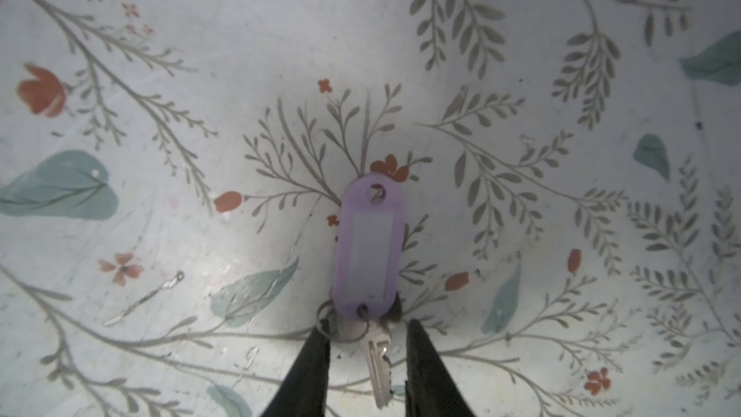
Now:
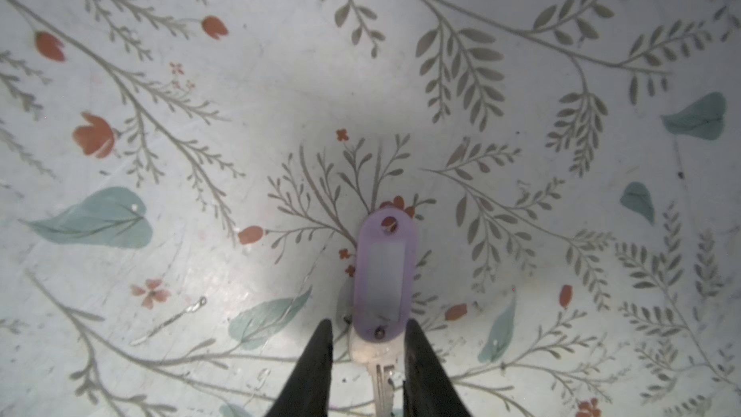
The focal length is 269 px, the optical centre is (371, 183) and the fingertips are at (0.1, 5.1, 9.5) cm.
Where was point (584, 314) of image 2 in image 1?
[593, 280]
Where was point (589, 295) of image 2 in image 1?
[599, 259]
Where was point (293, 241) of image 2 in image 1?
[276, 207]
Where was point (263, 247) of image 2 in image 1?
[243, 214]
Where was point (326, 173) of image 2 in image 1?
[309, 130]
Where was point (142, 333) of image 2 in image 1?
[116, 313]
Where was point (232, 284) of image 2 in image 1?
[211, 256]
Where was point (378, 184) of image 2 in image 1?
[368, 142]
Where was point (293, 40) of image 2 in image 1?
out of view
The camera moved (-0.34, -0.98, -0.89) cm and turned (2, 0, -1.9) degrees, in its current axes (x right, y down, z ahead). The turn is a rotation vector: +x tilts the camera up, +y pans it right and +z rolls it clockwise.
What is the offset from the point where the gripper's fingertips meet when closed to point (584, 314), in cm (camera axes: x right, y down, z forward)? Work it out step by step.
In image 1: (593, 280)
Lens distortion: small, but non-square pixels can throw off triangulation
Depth by eye ≈ 12.0 cm
Right of the camera ≈ 9.5 cm
Down from the camera ≈ 5.4 cm
From the fingertips = (right, down, depth) - fingertips = (9.5, 5.4, 12.0) - (0.1, 5.1, 9.5) = (9.4, 0.3, 2.5) cm
Between the fingers? no
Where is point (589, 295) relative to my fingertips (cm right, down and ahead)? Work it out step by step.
In image 1: (599, 259)
Lens distortion: small, but non-square pixels can throw off triangulation
Depth by eye ≈ 11.9 cm
Right of the camera ≈ 9.7 cm
Down from the camera ≈ 4.6 cm
From the fingertips = (right, down, depth) - fingertips = (9.7, 4.6, 11.9) - (0.1, 5.1, 9.5) = (9.6, -0.5, 2.4) cm
Between the fingers? no
